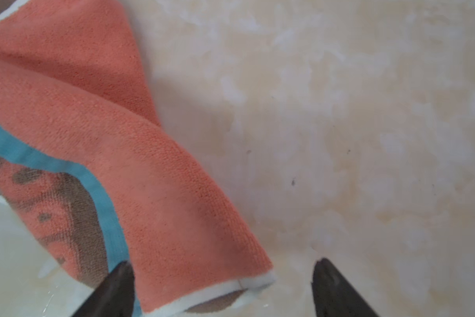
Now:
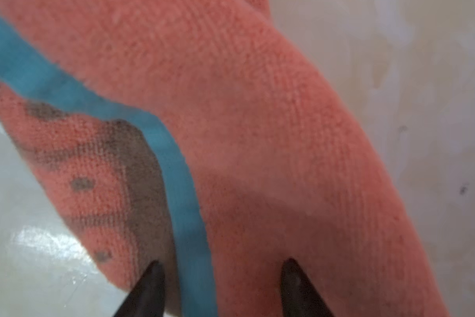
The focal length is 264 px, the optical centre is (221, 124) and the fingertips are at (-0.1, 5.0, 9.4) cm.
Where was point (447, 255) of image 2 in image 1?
[291, 226]
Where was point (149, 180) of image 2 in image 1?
[86, 210]
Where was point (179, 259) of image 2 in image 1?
[107, 256]
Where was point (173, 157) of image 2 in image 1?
[98, 190]
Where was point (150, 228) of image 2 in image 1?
[88, 240]
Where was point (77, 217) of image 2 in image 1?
[43, 237]
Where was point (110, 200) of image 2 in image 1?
[61, 224]
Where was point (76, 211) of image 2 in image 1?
[42, 234]
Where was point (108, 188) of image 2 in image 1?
[60, 217]
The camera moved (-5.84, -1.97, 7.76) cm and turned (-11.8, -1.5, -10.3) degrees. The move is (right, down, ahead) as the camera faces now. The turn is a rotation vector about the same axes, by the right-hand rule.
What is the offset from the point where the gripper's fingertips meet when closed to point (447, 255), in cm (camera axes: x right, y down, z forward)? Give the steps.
In image 1: (291, 226)
Lens distortion: small
Without the rotation = (291, 226) rotated by (11.8, 1.5, 10.3) degrees = (280, 179)
Shift in x = 280 - 447 = -167 px
Pixels from centre = 280 - 221 = 59 px
Depth = (focal length · move right - pixels from centre · move ahead) / shift = (264 · (-5.84) - 59 · 7.76) / (-167) = (-1541.76 - 457.84) / (-167) = -1999.6 / (-167) = 12.0 cm
Right of the camera ≈ 10.3 cm
Down from the camera ≈ 5.6 cm
Offset = (right, down, depth) - fingertips = (10.3, 5.6, 12.0) - (-0.1, 5.0, 9.4) = (10.4, 0.6, 2.6) cm
If I closed now, would that point be between the fingertips? no
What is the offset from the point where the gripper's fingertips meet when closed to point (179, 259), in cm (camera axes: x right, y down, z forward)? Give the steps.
In image 1: (107, 256)
Lens distortion: small
Without the rotation = (107, 256) rotated by (11.8, 1.5, 10.3) degrees = (107, 173)
Shift in y = 173 - 259 = -86 px
Pixels from centre = 173 - 124 = 49 px
Depth = (focal length · move down - pixels from centre · move ahead) / shift = (264 · (-1.97) - 49 · 7.76) / (-86) = (-520.08 - 380.24) / (-86) = -900.32 / (-86) = 10.5 cm
Right of the camera ≈ -1.7 cm
Down from the camera ≈ 5.0 cm
Offset = (right, down, depth) - fingertips = (-1.7, 5.0, 10.5) - (-0.1, 5.0, 9.4) = (-1.6, 0.0, 1.1) cm
If I closed now, would that point be between the fingertips? maybe
